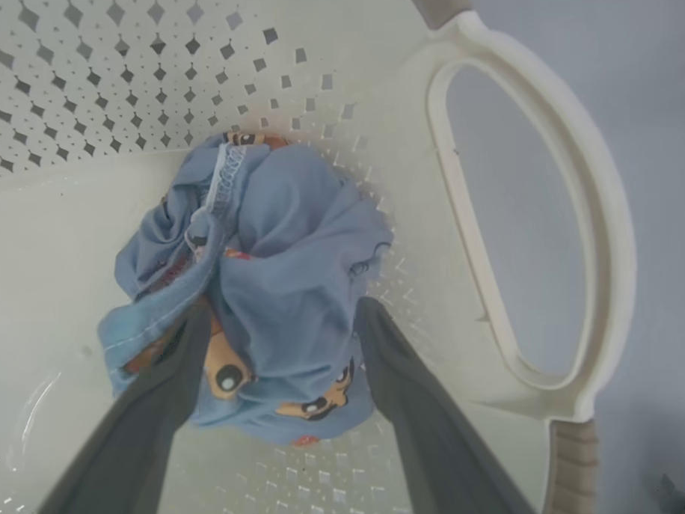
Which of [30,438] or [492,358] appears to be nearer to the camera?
[492,358]

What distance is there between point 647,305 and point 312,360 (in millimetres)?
417

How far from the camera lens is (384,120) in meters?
0.106

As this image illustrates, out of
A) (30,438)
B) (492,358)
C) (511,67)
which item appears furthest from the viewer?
(30,438)

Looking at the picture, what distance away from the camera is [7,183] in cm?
13.1

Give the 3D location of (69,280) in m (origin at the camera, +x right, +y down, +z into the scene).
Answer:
(-0.124, 0.011, 0.153)

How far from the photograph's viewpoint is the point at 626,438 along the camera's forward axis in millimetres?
351

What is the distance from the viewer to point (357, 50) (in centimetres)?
9.6

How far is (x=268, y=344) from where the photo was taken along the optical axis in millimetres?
93

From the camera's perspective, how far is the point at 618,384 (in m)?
0.356

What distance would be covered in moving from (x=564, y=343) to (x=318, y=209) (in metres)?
0.285

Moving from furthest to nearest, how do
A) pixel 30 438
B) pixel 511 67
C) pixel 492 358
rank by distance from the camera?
pixel 30 438
pixel 492 358
pixel 511 67

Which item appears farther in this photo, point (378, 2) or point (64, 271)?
point (64, 271)

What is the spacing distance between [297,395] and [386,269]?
53 mm

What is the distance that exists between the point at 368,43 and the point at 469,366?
96 millimetres

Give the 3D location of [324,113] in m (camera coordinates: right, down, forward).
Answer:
(-0.005, -0.046, 0.116)

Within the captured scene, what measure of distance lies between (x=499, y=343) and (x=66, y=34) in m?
0.146

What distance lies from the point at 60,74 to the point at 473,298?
0.140 m

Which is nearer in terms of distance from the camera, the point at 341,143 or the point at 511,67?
the point at 511,67

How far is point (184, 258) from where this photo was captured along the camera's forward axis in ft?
0.359

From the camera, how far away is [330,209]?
107mm

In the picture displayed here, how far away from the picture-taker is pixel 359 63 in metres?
0.099

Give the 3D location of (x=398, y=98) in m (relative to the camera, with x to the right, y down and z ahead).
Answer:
(0.015, -0.042, 0.099)
